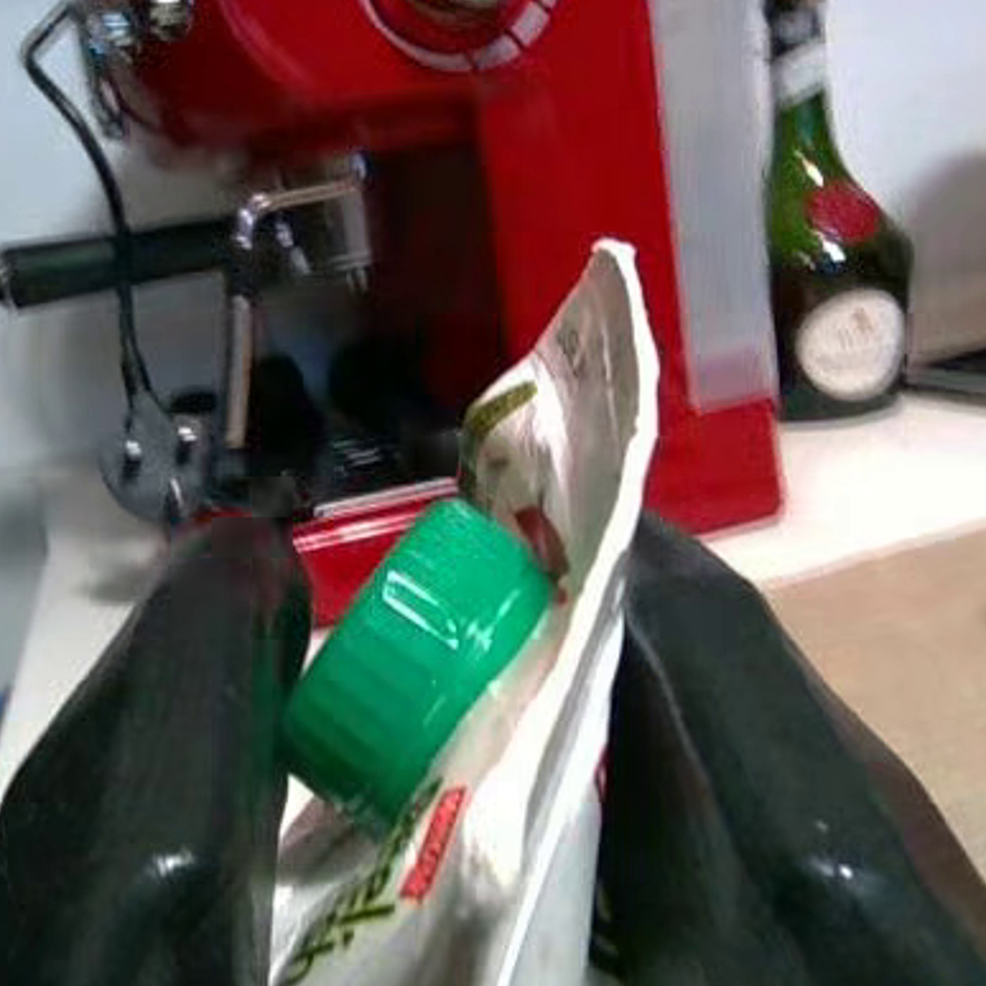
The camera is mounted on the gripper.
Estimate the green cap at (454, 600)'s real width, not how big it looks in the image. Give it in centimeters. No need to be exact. About 1 cm
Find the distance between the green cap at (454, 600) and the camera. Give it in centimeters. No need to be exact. About 8 cm
